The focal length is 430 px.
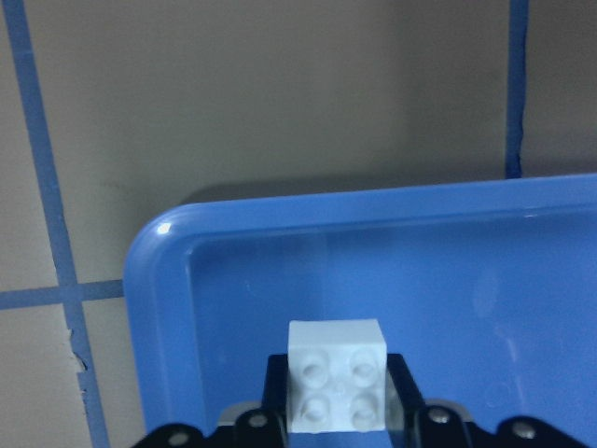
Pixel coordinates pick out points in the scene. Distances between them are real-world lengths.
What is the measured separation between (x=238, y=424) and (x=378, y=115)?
16.5 cm

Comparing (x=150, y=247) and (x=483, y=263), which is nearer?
(x=150, y=247)

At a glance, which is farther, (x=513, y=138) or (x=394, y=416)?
(x=513, y=138)

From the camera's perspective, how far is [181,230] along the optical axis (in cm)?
19.5

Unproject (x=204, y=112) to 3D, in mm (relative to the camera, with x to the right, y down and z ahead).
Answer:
(-49, -57, 219)

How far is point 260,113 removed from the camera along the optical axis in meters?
0.220

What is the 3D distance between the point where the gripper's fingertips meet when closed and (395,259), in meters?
0.094

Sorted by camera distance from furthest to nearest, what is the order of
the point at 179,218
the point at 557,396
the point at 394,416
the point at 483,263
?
1. the point at 557,396
2. the point at 483,263
3. the point at 179,218
4. the point at 394,416

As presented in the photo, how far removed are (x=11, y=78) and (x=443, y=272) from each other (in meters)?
0.243

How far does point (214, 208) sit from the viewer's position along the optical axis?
19.4cm

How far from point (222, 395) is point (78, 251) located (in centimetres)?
11.2

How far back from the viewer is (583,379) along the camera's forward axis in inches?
10.22

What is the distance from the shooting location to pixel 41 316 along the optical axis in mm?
237

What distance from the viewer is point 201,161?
0.224 meters

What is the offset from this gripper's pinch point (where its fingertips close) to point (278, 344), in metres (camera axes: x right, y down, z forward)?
(-0.025, 0.009, 0.082)

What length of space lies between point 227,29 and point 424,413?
0.188 m

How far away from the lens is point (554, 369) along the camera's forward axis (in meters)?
0.257

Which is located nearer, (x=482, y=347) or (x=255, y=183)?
(x=255, y=183)

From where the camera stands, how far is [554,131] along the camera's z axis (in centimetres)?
22.9

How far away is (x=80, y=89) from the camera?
213mm

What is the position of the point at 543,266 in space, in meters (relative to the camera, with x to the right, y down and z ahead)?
(0.136, 0.023, 0.243)

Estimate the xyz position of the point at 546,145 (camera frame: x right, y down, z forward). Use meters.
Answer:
(0.131, -0.043, 0.231)

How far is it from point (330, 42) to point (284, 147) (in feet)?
0.185

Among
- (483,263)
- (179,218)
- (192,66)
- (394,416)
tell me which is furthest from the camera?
(483,263)

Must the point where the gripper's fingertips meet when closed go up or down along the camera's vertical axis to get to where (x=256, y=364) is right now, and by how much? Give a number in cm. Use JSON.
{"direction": "down", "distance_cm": 2.1}

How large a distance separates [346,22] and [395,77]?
3.6 centimetres

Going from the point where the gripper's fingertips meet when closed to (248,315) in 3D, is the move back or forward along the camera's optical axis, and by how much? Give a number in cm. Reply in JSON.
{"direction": "forward", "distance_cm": 7.8}
